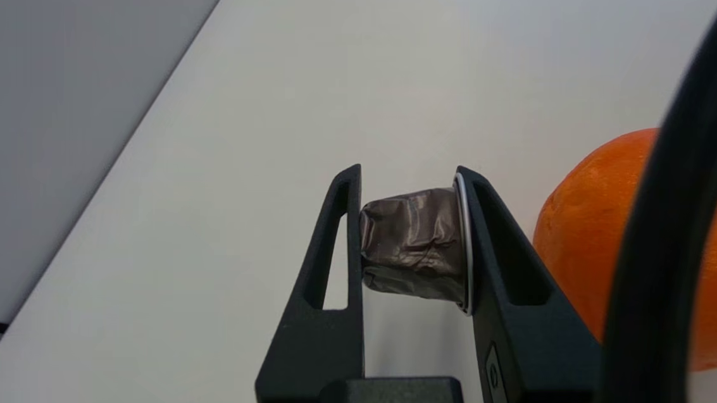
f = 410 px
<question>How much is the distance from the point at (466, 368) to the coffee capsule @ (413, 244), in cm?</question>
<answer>Estimated: 5.7 centimeters.</answer>
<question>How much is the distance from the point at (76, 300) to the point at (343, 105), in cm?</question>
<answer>Estimated: 15.9 centimeters.</answer>
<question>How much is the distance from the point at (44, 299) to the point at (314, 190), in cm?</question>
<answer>Estimated: 13.0 centimeters.</answer>
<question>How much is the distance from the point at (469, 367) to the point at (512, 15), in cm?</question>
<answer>Estimated: 21.4 centimeters.</answer>
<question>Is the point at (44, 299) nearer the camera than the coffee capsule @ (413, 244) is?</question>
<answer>No.</answer>
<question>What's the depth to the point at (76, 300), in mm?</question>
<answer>About 190 millimeters from the camera.</answer>
